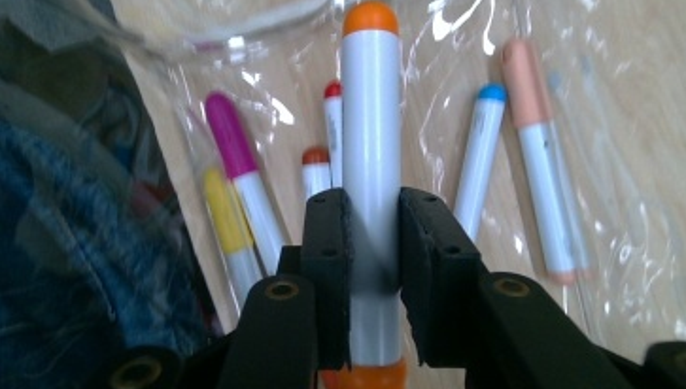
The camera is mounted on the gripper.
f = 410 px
1. The blue-capped marker at (480, 152) — depth?
About 217 mm.
2. Depth of the spot at (685, 102) from the viewer?
It's roughly 232 mm from the lens.
3. Checking: how far is the blue-capped marker at (480, 152) from the yellow-capped marker at (225, 216)?
Straight line: 139 mm.
4. Where along the depth axis is the peach-capped marker at (539, 174), counting from the camera?
Depth: 219 mm.
5. the depth at the spot at (331, 165)?
Depth: 222 mm.
6. is the spot at (327, 138) closer than 180 mm to the camera
No.
7. please estimate depth for the yellow-capped marker at (225, 216)
About 219 mm from the camera.
8. Which is closer to the camera if you compare the spot at (67, 182) and the pink-capped marker at (246, 161)?
The nearer one is the pink-capped marker at (246, 161).
